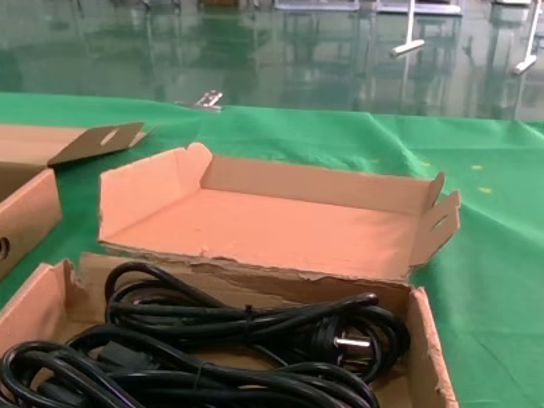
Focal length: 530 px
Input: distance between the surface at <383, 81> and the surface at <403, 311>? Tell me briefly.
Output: Around 2.91 m, point to point.
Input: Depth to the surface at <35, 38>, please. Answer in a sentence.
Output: The surface at <35, 38> sits about 4.17 m away.
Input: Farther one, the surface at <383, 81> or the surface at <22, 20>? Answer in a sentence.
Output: The surface at <22, 20> is deeper.
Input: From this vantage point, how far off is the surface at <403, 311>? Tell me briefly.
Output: 0.32 m or so.
